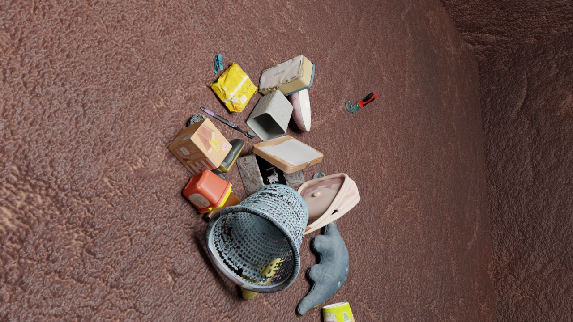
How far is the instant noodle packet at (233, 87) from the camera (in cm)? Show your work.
Opposite edges: (220, 74), (247, 103)
Real size parallel to the image plane ≈ 10.8 cm
Size in the image = √((247 − 220)² + (103 − 74)²) = 40 px
Focal length ≈ 410 px
Depth = focal length × real size / size in the image = 410 × 10.8 / 40 = 110.7 cm
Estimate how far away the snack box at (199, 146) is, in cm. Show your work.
Opposite edges: (183, 129), (218, 167)
Real size parallel to the image plane ≈ 12.2 cm
Size in the image = √((218 − 183)² + (167 − 129)²) = 52 px
Depth = focal length × real size / size in the image = 410 × 12.2 / 52 = 96.2 cm
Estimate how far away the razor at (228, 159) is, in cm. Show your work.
Opposite edges: (242, 139), (217, 175)
Real size parallel to the image plane ≈ 11.1 cm
Size in the image = √((242 − 217)² + (175 − 139)²) = 44 px
Depth = focal length × real size / size in the image = 410 × 11.1 / 44 = 103.4 cm
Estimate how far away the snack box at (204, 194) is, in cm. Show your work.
Opposite edges: (188, 181), (224, 204)
Real size parallel to the image plane ≈ 9.8 cm
Size in the image = √((224 − 188)² + (204 − 181)²) = 43 px
Depth = focal length × real size / size in the image = 410 × 9.8 / 43 = 93.4 cm
